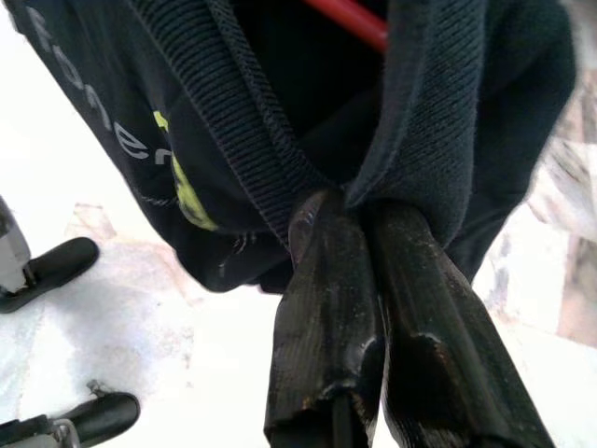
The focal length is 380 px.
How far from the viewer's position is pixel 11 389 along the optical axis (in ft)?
2.03

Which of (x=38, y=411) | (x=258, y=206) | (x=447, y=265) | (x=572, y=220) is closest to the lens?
(x=447, y=265)

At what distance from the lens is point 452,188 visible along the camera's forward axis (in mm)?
79

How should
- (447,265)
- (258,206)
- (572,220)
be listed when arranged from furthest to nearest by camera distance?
(572,220) > (258,206) > (447,265)

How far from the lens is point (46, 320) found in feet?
2.17

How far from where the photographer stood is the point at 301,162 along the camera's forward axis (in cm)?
9.8

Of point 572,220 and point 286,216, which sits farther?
point 572,220

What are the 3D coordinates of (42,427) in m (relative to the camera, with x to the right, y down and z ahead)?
(-0.274, 0.220, 0.401)

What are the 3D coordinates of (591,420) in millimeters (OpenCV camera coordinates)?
(688, 462, 872)

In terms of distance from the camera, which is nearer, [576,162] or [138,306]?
[138,306]

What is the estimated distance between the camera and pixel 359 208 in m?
0.08

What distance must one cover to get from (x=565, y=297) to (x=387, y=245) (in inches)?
44.62

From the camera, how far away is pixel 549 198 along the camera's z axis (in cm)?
104.5

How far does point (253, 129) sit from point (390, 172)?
0.123ft

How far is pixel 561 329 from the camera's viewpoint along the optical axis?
92.7 cm

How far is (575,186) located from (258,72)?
50.69 inches

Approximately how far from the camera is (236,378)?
704mm

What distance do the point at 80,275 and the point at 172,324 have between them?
0.637 ft

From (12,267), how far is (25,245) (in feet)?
0.14

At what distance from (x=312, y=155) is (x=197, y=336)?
67.7 centimetres

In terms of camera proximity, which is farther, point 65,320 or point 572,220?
point 572,220

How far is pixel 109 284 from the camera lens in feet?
2.31

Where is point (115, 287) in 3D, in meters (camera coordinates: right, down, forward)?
(-0.346, 0.124, 0.705)
